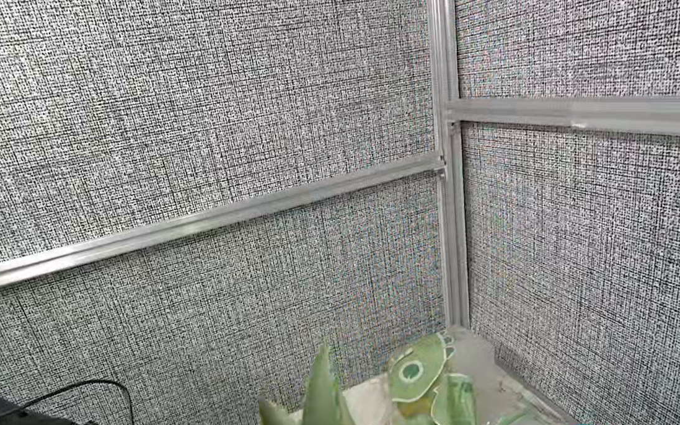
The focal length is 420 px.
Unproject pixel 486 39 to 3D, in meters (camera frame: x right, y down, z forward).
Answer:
(0.251, -0.270, 0.735)

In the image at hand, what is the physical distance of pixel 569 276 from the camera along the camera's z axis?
2.198 ft

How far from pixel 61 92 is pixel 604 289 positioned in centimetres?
84.4

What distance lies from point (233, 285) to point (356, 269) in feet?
0.818

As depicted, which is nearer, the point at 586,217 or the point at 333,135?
the point at 586,217

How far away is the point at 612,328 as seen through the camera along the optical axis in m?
0.609

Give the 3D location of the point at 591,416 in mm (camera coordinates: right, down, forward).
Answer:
(430, 326, 662)

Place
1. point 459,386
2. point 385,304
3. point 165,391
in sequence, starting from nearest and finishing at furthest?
point 459,386 → point 165,391 → point 385,304

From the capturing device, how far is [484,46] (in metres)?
0.743

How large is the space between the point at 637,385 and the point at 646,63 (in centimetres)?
41.9

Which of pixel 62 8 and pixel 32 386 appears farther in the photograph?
pixel 32 386

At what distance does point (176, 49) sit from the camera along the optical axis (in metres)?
0.674

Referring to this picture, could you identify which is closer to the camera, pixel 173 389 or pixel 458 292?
pixel 173 389

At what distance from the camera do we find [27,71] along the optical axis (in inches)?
24.12

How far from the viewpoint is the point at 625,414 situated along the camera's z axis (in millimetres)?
603

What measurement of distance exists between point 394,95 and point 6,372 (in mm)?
801

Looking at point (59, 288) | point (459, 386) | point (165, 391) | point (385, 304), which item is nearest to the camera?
point (459, 386)

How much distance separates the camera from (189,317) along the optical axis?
0.760m

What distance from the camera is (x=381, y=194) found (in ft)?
2.784

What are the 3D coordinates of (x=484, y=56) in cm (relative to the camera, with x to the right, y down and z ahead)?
(25.3, -24.8, 74.8)

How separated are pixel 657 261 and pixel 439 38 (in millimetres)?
507

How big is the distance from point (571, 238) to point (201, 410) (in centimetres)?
74.2

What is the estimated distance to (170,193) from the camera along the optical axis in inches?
27.83
